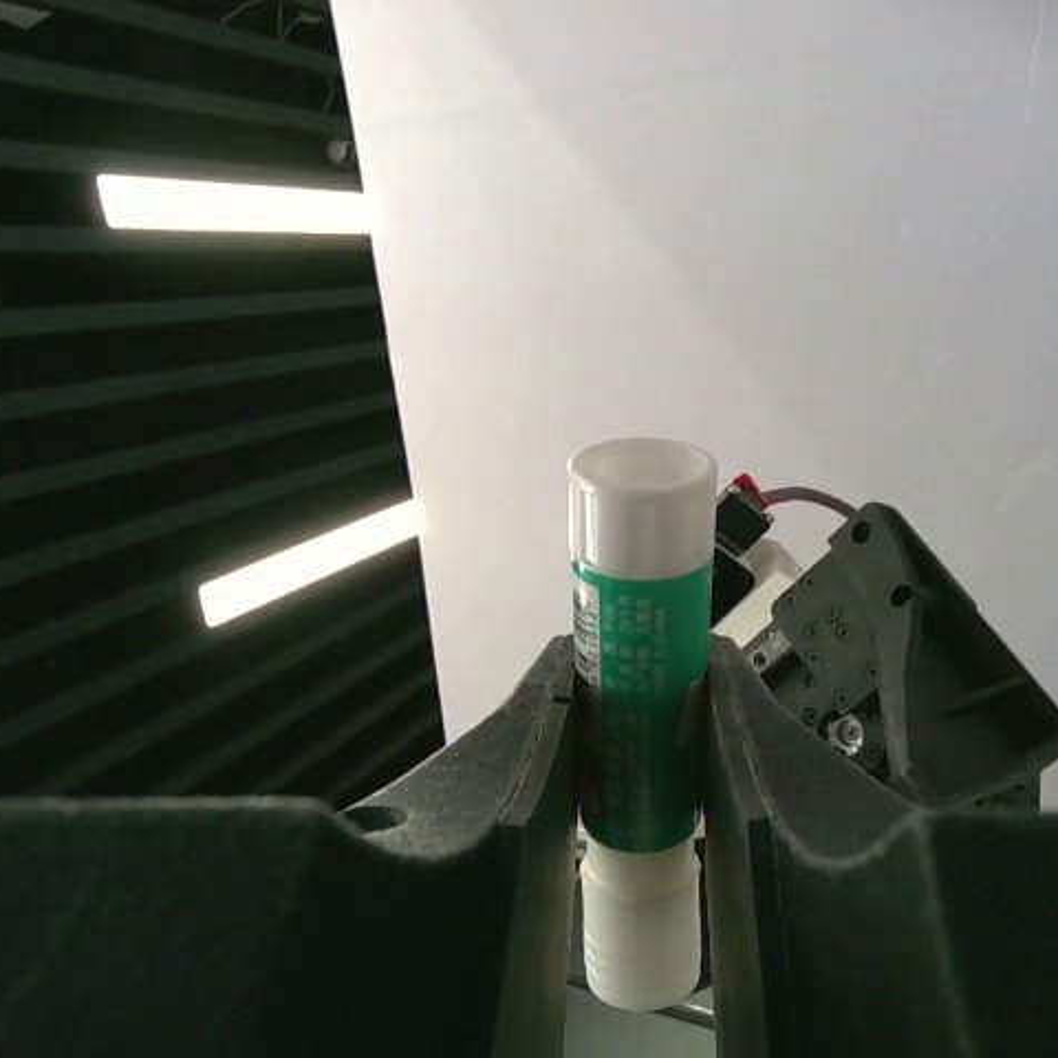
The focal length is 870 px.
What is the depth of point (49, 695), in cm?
202.5
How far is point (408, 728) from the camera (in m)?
2.976
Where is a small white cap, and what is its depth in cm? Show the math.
Position in the image: (638, 893)
Edge pixels: (585, 926), (697, 924)
Size in the image = √((697 − 585)² + (926 − 924)²) = 112 px
True size ≈ 1.8 cm
Distance from the camera = focal length × true size / size in the image = 870 × 1.8 / 112 = 14.0 cm
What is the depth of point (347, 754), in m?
2.763
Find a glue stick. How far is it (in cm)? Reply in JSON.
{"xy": [642, 490], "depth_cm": 10.7}
